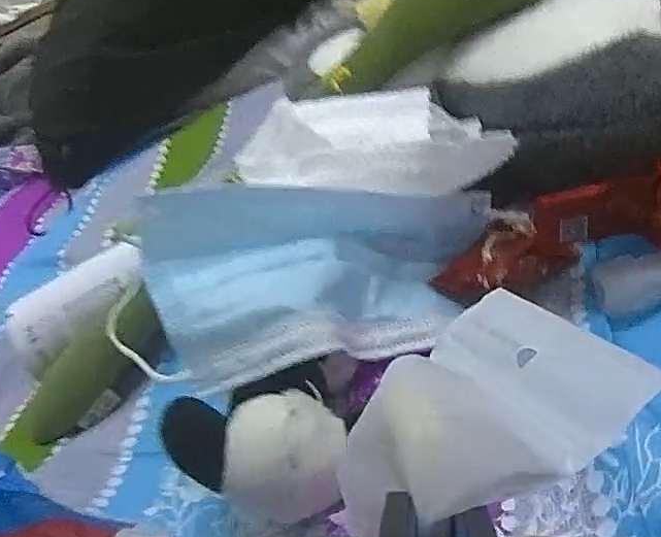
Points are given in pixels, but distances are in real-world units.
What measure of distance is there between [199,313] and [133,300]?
0.123 meters

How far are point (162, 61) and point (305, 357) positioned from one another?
44.9cm

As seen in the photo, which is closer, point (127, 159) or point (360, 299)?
point (360, 299)

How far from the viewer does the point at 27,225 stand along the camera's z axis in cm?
68.4

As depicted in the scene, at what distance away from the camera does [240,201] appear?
13.12 inches

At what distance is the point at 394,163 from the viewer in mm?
367

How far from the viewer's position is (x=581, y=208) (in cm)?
36.2

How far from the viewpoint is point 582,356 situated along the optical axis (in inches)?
5.72

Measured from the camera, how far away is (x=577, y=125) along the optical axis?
0.354m

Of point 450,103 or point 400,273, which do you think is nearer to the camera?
point 400,273

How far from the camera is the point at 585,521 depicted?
0.258 m

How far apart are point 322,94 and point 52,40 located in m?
0.447

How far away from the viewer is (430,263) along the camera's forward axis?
0.389 metres

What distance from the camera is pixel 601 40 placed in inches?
14.47

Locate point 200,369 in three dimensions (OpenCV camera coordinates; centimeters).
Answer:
(-5.5, 4.1, 31.5)

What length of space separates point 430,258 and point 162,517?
18.4 cm

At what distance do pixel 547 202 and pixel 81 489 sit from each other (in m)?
0.277

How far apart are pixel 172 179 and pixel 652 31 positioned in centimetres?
40.0

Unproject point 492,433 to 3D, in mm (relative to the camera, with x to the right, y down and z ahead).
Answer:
(30, 30, 137)

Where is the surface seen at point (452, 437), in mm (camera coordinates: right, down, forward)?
(22, 31, 139)

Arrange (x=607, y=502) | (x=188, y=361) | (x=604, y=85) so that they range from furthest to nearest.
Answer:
(x=604, y=85) > (x=188, y=361) > (x=607, y=502)

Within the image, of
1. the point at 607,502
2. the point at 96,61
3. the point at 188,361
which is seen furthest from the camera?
the point at 96,61

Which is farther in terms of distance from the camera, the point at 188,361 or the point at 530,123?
the point at 530,123
